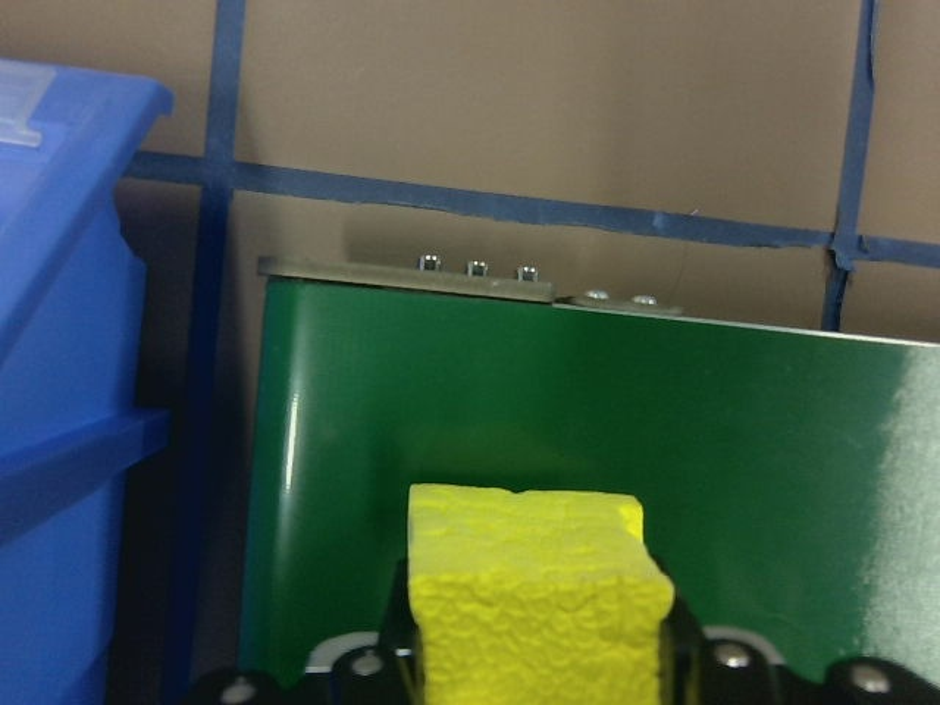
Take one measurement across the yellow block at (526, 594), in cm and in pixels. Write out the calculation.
Actual size ~ 5.1 cm
Opposite edges: (410, 594), (673, 594)
Size in the image = 673 - 410 = 263 px
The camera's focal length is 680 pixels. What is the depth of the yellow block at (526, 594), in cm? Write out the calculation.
Depth = focal length * actual size / size in the image = 680 * 5.1 / 263 = 13.2 cm
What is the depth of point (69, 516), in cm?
20.1
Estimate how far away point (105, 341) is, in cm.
21.2
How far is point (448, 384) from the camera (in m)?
0.187
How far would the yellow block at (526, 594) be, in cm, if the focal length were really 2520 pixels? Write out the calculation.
Depth = focal length * actual size / size in the image = 2520 * 5.1 / 263 = 48.9 cm
